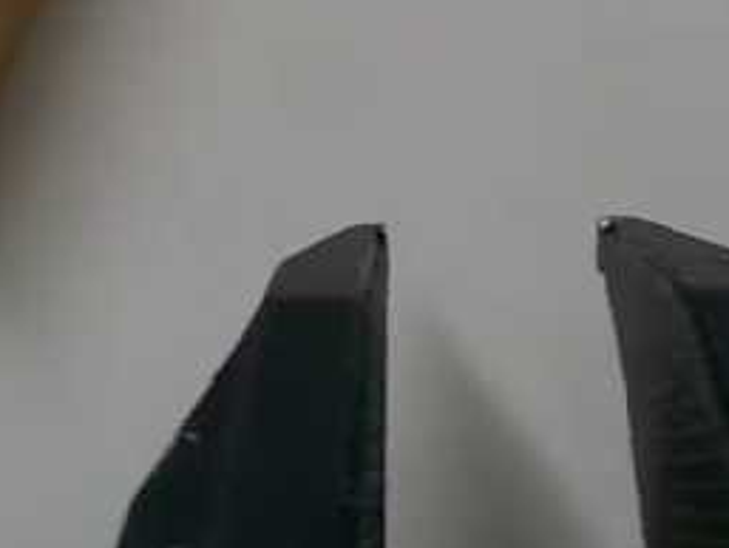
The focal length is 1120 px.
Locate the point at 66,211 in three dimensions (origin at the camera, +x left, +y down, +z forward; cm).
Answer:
(3.6, -0.8, 13.7)

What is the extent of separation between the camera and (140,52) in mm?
150

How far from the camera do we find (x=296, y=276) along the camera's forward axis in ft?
0.277

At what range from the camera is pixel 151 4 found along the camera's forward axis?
0.155 meters

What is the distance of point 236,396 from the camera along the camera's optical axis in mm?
72

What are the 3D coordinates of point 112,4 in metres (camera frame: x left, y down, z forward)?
(0.036, -0.038, 0.155)

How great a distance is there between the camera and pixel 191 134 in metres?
0.142

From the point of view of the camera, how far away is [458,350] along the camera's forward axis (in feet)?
0.393

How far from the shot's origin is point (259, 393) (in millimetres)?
71

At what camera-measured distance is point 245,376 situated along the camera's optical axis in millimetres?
73

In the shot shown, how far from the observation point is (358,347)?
74 mm

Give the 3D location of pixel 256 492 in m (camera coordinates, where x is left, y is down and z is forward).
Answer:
(0.006, 0.012, 0.065)

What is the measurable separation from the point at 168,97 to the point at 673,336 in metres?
0.087

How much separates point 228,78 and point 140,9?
0.063ft

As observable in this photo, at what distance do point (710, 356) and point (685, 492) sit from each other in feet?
0.035

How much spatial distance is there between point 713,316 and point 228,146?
81mm
